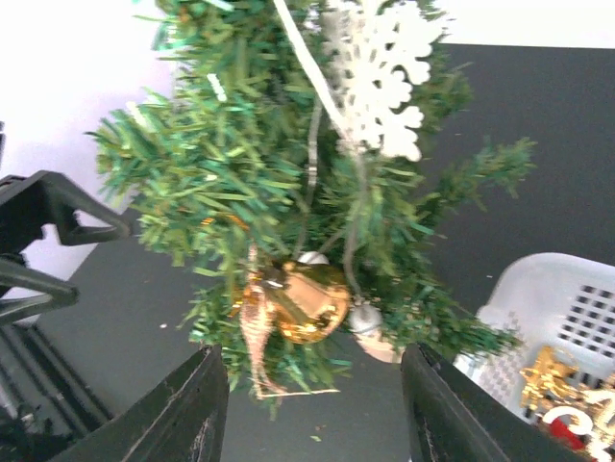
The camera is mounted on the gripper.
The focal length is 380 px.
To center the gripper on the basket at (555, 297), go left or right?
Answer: Right.
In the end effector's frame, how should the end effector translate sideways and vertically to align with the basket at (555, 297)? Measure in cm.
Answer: Right 18.6 cm, down 9.7 cm.
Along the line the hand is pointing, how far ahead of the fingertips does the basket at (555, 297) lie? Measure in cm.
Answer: 16.5 cm.
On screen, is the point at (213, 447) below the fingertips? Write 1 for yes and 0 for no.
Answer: 1.
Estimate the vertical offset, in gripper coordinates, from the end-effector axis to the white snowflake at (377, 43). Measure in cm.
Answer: Up 7.4 cm.
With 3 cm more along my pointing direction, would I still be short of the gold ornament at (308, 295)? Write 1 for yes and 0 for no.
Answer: 1
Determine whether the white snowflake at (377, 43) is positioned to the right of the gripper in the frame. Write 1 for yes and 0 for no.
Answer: 1
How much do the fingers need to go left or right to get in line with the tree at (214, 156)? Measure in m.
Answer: Left 0.033 m.
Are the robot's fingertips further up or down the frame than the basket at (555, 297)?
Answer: Down.
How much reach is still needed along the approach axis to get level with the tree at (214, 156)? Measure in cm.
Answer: 5.1 cm.
